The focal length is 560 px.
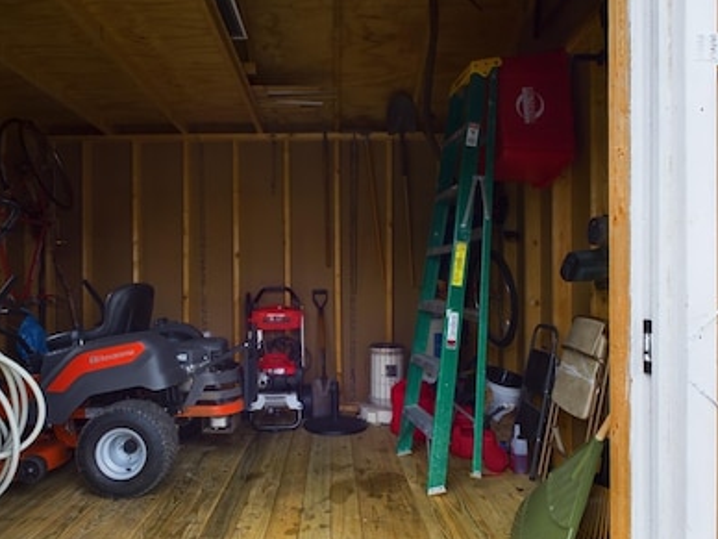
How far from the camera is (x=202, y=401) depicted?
3051 mm

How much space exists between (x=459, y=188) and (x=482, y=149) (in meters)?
0.27

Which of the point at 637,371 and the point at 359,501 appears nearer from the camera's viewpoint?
the point at 637,371

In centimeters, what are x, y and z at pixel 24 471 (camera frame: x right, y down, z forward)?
(-171, 103, 265)

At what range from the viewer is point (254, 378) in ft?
12.4

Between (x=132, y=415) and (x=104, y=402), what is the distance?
1.16 feet

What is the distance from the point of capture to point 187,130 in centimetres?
473

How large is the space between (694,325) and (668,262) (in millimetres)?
142

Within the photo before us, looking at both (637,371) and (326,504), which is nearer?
(637,371)

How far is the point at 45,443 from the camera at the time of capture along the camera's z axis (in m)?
2.85

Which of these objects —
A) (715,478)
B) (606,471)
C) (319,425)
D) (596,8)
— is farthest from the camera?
(319,425)

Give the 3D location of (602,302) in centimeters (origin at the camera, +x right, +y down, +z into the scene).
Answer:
(109, 16, 258)

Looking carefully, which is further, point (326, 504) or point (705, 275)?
point (326, 504)

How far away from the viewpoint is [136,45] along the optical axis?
3194 mm

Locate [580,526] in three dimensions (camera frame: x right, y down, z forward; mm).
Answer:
(760, 894, 1894)

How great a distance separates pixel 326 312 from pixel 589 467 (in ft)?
10.3

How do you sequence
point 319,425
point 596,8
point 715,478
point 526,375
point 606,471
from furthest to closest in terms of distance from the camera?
1. point 319,425
2. point 526,375
3. point 596,8
4. point 606,471
5. point 715,478

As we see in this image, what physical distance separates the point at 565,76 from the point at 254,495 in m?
2.62

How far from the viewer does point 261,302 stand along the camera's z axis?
4767mm

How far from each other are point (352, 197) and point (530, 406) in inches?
96.0

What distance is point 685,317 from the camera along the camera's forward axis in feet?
3.91

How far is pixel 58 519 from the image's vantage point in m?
2.33

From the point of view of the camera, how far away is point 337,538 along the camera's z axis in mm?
2219
